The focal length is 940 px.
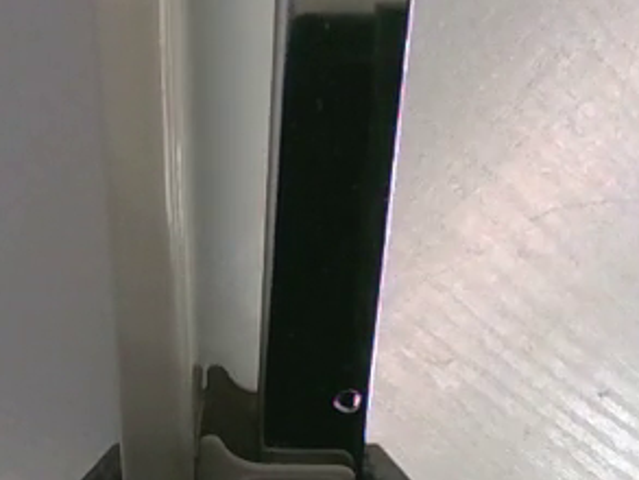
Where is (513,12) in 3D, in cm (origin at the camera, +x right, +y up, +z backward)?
(2.8, 3.3, -14.4)

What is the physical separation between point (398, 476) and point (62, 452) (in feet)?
0.186

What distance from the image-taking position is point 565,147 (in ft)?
0.509

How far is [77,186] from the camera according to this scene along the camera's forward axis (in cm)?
13.2

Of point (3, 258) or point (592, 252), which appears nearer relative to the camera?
point (3, 258)

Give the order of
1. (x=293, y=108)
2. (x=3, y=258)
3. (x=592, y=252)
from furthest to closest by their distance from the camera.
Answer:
1. (x=592, y=252)
2. (x=3, y=258)
3. (x=293, y=108)

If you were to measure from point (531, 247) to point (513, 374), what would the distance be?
24 millimetres

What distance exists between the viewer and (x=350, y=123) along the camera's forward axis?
112 millimetres

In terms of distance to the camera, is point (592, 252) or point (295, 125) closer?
point (295, 125)

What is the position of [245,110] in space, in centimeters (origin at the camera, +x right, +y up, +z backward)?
(-1.0, 1.7, -13.0)

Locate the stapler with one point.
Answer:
(288, 214)

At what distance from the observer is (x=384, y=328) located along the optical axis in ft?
0.513

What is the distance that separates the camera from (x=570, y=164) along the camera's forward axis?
0.157 m

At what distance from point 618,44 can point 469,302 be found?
4.6 centimetres

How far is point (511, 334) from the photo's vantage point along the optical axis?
6.50 inches

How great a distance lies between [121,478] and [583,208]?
0.290ft

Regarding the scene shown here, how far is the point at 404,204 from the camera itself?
15.0 centimetres

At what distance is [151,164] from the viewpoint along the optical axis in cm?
10.5
